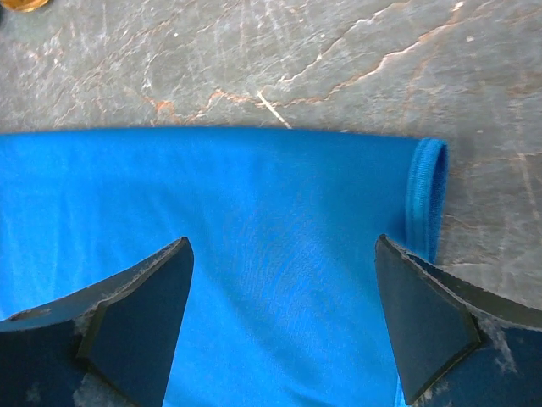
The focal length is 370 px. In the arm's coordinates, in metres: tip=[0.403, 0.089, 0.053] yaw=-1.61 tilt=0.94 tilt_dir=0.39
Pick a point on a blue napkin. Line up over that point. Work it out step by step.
Blue napkin: pixel (282, 199)
Spot straight below the gripper: (324, 233)
Offset right in the picture ≈ -0.025 m
Offset up in the picture ≈ 0.016 m
Picture right, in the arm's axes = (cos(yaw), sin(yaw)) = (cos(-1.61), sin(-1.61)) = (-0.039, -0.999)
Picture up, in the arm's axes = (-sin(yaw), cos(yaw)) = (0.999, -0.039)
Move = offset right * picture right + offset up * picture up = -0.025 * (-0.039, -0.999) + 0.016 * (0.999, -0.039) = (0.017, 0.024) m
New position = tip + move = (0.403, 0.089) + (0.017, 0.024) = (0.420, 0.113) m
Length of the move = sqrt(0.017^2 + 0.024^2) = 0.029 m
Already lined up (within 0.02 m)? 0.029 >= 0.02, so no
